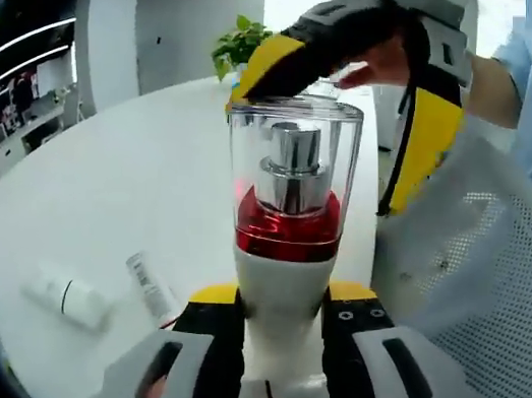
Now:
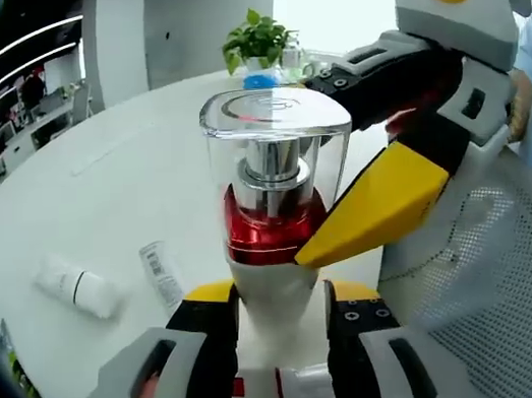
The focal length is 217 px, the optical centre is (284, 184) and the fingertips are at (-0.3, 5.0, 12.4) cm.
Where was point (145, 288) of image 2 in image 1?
[133, 299]
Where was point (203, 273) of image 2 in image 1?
[191, 284]
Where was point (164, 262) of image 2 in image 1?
[150, 273]
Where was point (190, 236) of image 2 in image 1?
[177, 246]
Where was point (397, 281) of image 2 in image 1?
[388, 288]
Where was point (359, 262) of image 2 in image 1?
[352, 266]
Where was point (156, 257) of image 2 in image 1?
[142, 267]
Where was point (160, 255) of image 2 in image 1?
[146, 266]
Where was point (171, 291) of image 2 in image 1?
[157, 303]
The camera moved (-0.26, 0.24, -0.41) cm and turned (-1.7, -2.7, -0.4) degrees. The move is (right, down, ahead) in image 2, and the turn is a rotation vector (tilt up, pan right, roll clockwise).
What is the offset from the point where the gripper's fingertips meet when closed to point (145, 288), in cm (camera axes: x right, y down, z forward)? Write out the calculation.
Same point in image 1: (133, 299)
Lens distortion: too large to triangulate
Depth by eye: about 15.8 cm
Right of the camera: about -13.3 cm
Down from the camera: about 10.1 cm
From the fingertips = (right, down, depth) - fingertips = (-13.3, 10.1, 15.8) - (-0.3, 5.0, 12.4) = (-13.0, 5.1, 3.4) cm
Is that point where the fingertips would close? no
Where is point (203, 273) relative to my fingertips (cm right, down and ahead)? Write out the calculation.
Same point in image 1: (191, 284)
Lens distortion: too large to triangulate
Depth by eye: about 18.3 cm
Right of the camera: about -7.7 cm
Down from the camera: about 8.5 cm
From the fingertips = (right, down, depth) - fingertips = (-7.7, 8.5, 18.3) - (-0.3, 5.0, 12.4) = (-7.4, 3.5, 5.9) cm
Is that point where the fingertips would close? no
